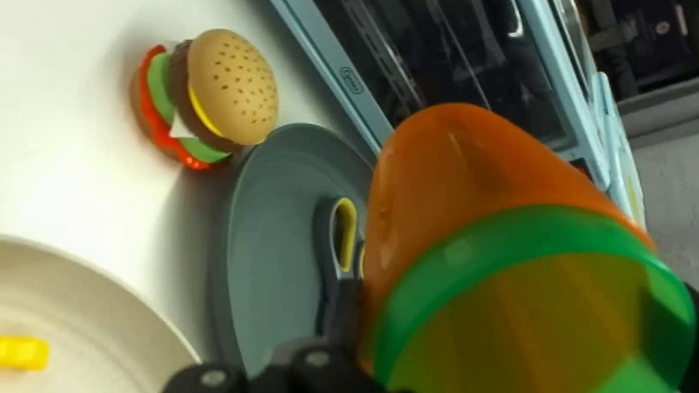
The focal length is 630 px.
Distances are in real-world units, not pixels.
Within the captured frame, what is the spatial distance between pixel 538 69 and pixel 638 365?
0.32 m

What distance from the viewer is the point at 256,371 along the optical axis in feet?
1.17

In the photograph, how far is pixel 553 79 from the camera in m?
0.44

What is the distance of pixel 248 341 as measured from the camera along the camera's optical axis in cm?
35.9

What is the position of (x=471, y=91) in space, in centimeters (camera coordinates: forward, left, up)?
(49.6, -9.6, 8.3)

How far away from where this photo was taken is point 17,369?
0.25 metres

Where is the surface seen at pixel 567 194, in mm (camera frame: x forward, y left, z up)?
(136, -48, 0)

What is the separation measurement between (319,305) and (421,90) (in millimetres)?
223

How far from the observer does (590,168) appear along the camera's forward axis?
48.6 centimetres

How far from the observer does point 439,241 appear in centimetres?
13.4

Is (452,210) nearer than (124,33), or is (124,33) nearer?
(452,210)

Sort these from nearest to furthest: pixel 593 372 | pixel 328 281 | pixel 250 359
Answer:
pixel 593 372 < pixel 250 359 < pixel 328 281

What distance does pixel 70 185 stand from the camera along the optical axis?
0.30 meters

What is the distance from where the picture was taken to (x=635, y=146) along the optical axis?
1.31 m

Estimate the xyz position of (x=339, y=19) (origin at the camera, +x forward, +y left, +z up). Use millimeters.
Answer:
(479, 7, 132)

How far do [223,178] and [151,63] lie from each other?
81 millimetres

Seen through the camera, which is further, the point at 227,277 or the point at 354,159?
the point at 354,159

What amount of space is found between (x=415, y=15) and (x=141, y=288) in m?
0.30

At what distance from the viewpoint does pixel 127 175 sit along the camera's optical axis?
33.3cm

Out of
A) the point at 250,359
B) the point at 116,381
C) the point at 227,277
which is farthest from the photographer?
the point at 250,359

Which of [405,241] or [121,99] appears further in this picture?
[121,99]

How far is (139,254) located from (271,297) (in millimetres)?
96

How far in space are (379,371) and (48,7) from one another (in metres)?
0.28
